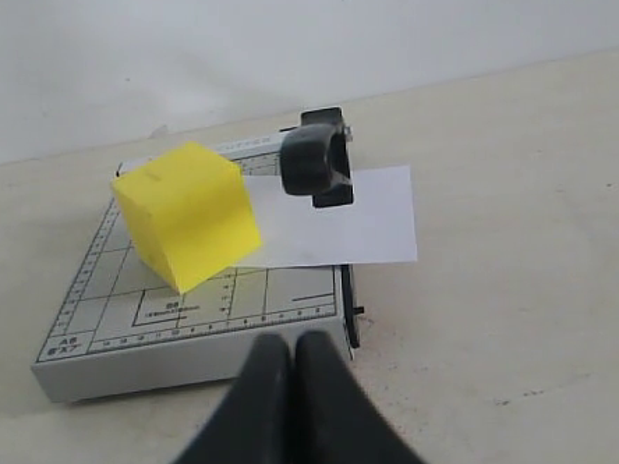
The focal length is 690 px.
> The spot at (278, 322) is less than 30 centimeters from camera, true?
nope
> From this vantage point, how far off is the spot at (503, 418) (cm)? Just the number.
33.9
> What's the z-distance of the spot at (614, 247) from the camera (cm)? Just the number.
42.1
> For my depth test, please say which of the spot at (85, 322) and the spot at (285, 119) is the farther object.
spot at (285, 119)
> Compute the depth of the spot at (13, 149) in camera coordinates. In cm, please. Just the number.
72.8
